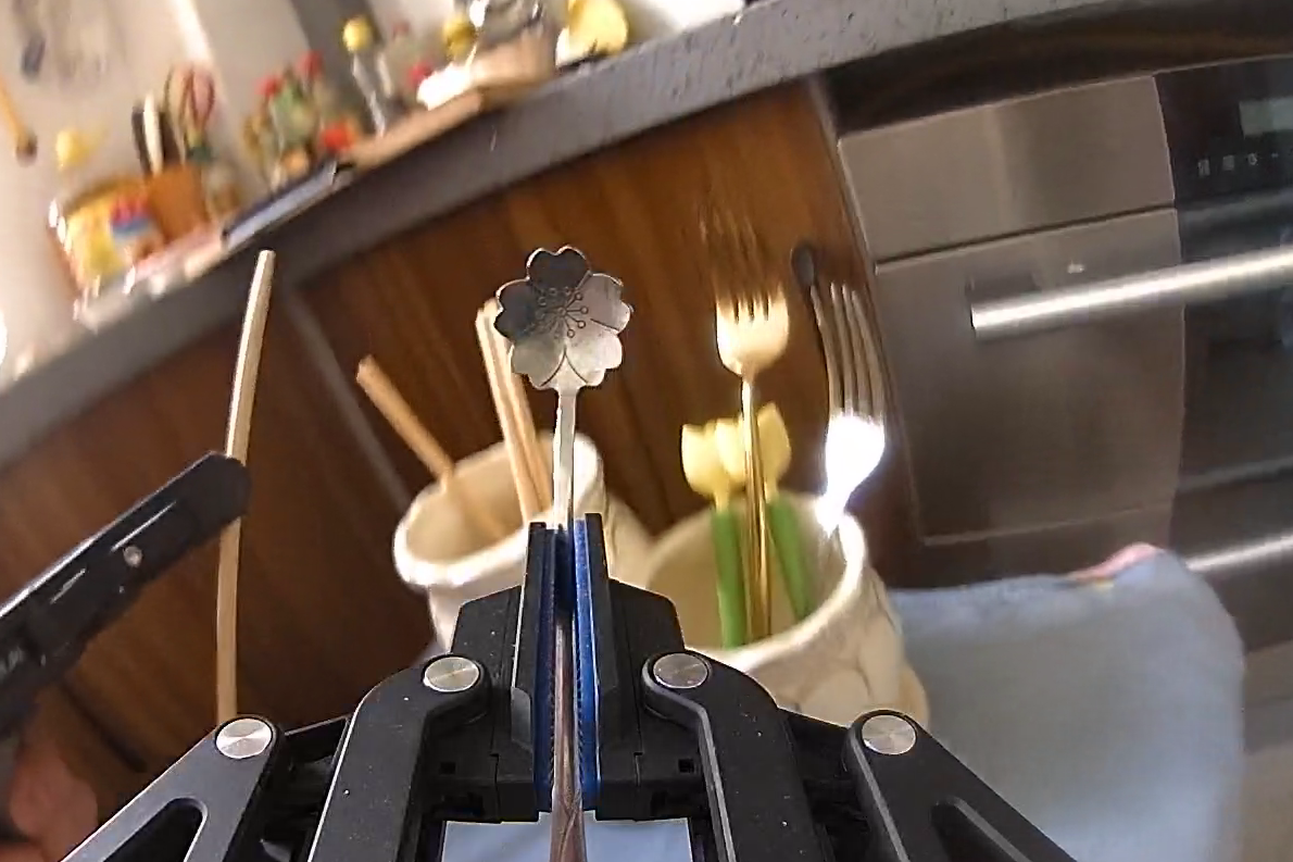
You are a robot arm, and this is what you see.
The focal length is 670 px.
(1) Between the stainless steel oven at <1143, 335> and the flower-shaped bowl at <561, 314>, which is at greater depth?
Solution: I'd go with the stainless steel oven.
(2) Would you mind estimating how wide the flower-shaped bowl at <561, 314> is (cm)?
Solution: My estimate is 2.7 centimetres.
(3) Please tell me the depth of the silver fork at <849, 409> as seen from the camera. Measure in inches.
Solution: Roughly 8.2 inches from the viewpoint.
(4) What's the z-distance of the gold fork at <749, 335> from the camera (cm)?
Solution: It's about 22.8 centimetres away.
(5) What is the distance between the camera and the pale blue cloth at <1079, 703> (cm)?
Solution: Roughly 18.8 centimetres.
